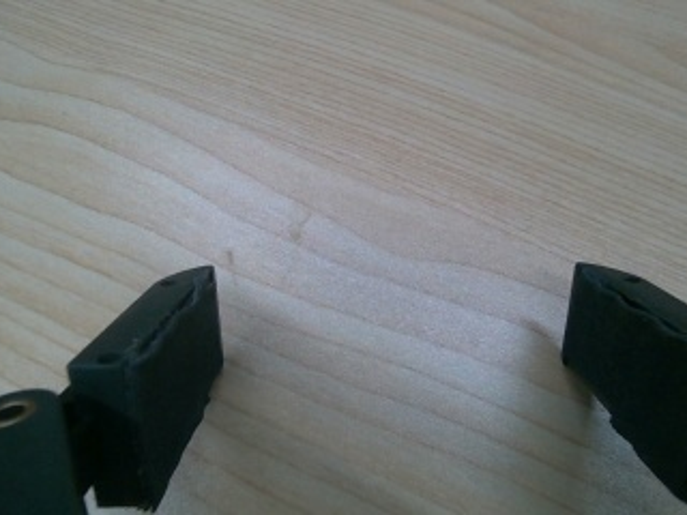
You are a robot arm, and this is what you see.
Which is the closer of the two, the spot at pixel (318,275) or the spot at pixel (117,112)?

The spot at pixel (318,275)

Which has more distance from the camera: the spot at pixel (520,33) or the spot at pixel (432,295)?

The spot at pixel (520,33)

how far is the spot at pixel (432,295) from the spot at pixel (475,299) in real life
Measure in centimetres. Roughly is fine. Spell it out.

One centimetre

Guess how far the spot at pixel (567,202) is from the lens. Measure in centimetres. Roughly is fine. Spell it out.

Twelve centimetres

